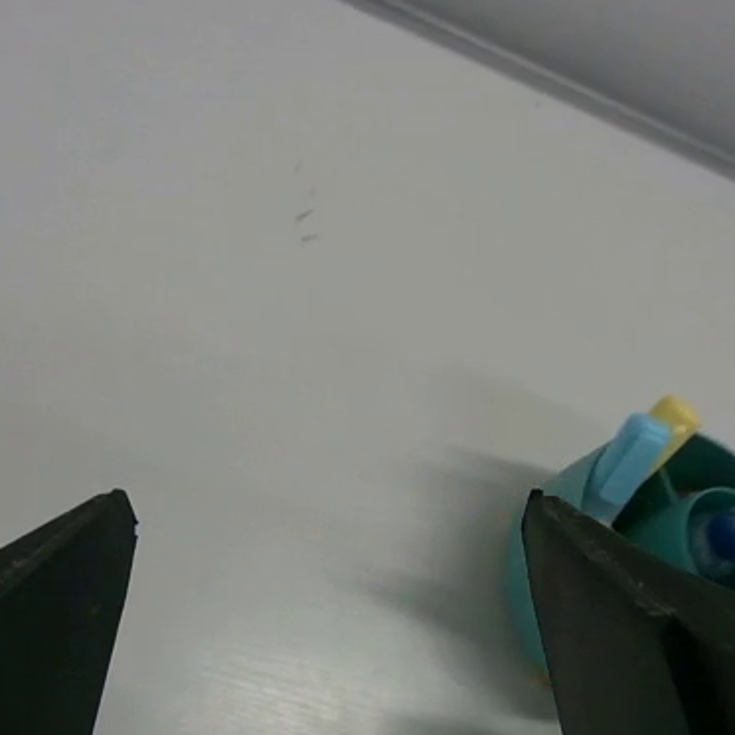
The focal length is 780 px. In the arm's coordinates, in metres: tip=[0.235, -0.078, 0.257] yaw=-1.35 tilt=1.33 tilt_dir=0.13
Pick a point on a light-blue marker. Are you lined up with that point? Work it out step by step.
Light-blue marker: pixel (627, 461)
Going straight down, the gripper lands at: (155, 675)
Gap right in the picture ≈ 0.198 m
Gap up in the picture ≈ 0.094 m
Picture right, in the arm's axes = (cos(yaw), sin(yaw)) = (cos(-1.35), sin(-1.35)) = (0.219, -0.976)
Picture up, in the arm's axes = (-sin(yaw), cos(yaw)) = (0.976, 0.219)
Move = gap right × picture right + gap up × picture up = 0.198 × (0.219, -0.976) + 0.094 × (0.976, 0.219) = (0.135, -0.173) m
Goal = tip + move = (0.235, -0.078) + (0.135, -0.173) = (0.370, -0.251) m
Length of the move = √(0.135² + (-0.173)²) = 0.219 m
Lined up (within 0.02 m)? 0.219 ≥ 0.02, so no
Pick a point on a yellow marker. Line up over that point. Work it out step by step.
Yellow marker: pixel (672, 408)
Going straight down, the gripper lands at: (155, 675)
Gap right in the picture ≈ 0.220 m
Gap up in the picture ≈ 0.120 m
Picture right, in the arm's axes = (cos(yaw), sin(yaw)) = (cos(-1.35), sin(-1.35)) = (0.219, -0.976)
Picture up, in the arm's axes = (-sin(yaw), cos(yaw)) = (0.976, 0.219)
Move = gap right × picture right + gap up × picture up = 0.220 × (0.219, -0.976) + 0.120 × (0.976, 0.219) = (0.165, -0.188) m
Goal = tip + move = (0.235, -0.078) + (0.165, -0.188) = (0.400, -0.266) m
Length of the move = √(0.165² + (-0.188)²) = 0.250 m
Already lined up (within 0.02 m)? 0.250 ≥ 0.02, so no
